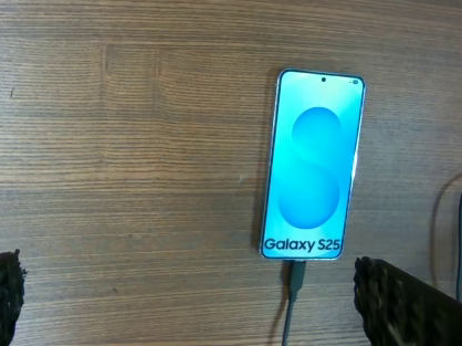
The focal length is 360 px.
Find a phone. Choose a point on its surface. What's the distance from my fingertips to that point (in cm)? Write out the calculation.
Where the fingertips would meet: at (192, 275), depth ~ 9.5 cm
Phone: at (319, 97), depth ~ 26.6 cm
Ahead = object depth - fingertip depth = 26.6 - 9.5 = 17.1 cm
Right of the fingertips ~ 9.3 cm
Down from the fingertips ~ -7.1 cm
Total distance = sqrt(ahead**2 + right**2 + down**2) = sqrt(17.1**2 + 9.3**2 + (-7.1)**2) = 20.7 cm
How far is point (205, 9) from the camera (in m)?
0.251
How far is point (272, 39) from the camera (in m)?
0.263
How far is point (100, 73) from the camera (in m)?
0.244
